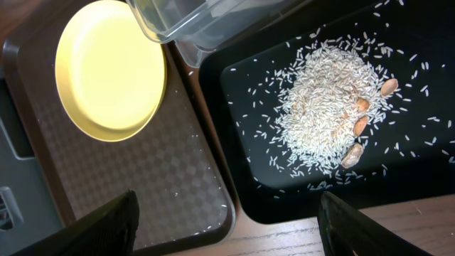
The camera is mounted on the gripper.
gripper pushed 0.2 m where it points... still short of the yellow plate at (111, 61)?
A) No
B) Yes
Answer: B)
Where is the yellow plate at (111, 61) vertically relative to where my hand is pointing, in the wrist camera image?
A) down: 0.021 m
B) up: 0.021 m
Answer: B)
How far away is the black tray at (419, 178) from the hand's fingertips?
A) 0.222 m
B) 0.114 m
Answer: A)
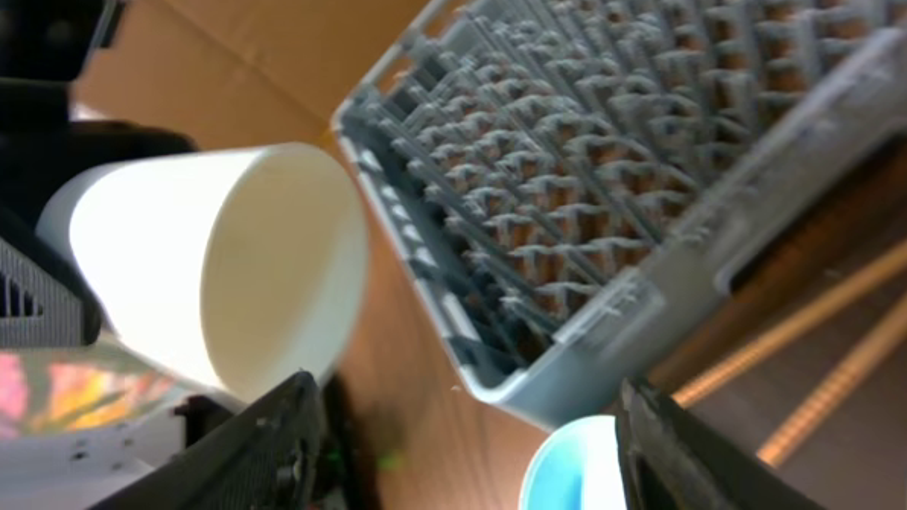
gripper pushed 0.08 m where it points... still short of the light blue bowl at (572, 480)?
A) Yes
B) No
Answer: A)
Where is the light blue bowl at (572, 480) vertically relative to where my hand is pointing, in the wrist camera image?
A) down: 0.231 m
B) up: 0.231 m
Answer: A)
